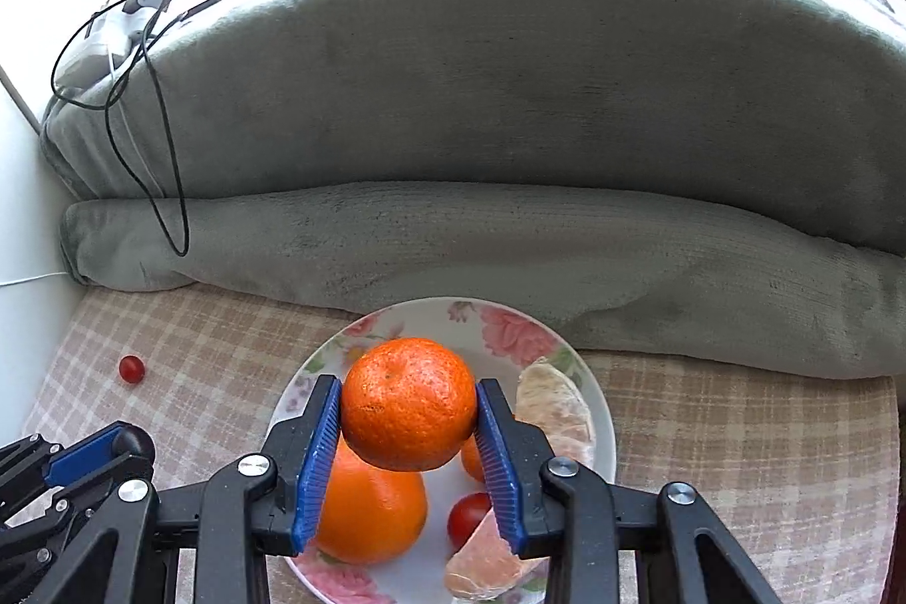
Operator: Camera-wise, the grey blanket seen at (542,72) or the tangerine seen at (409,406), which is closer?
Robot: The tangerine is closest.
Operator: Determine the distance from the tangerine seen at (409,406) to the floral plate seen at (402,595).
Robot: Best guess: 12.5 cm.
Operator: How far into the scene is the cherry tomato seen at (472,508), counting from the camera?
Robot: Maybe 16.4 cm.
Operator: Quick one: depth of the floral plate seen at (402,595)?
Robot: It's about 15.2 cm away.
